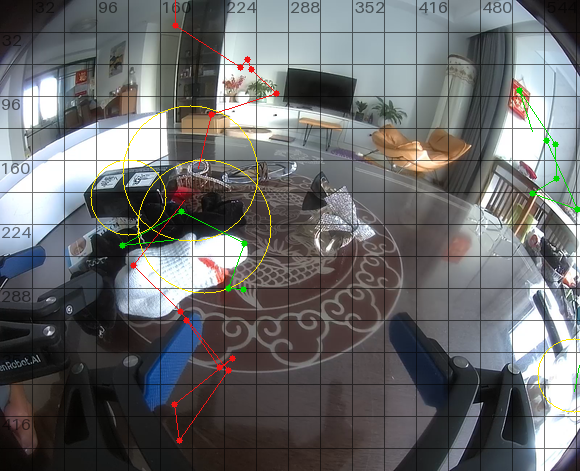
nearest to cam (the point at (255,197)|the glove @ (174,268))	the glove @ (174,268)
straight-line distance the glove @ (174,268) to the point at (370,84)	2968 mm
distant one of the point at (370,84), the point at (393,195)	the point at (370,84)
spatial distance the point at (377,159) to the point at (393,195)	1998 mm
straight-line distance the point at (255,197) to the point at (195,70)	3306 mm
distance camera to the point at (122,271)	128 mm
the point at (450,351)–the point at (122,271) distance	285 mm
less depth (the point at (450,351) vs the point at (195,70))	the point at (450,351)
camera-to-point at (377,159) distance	2084 mm
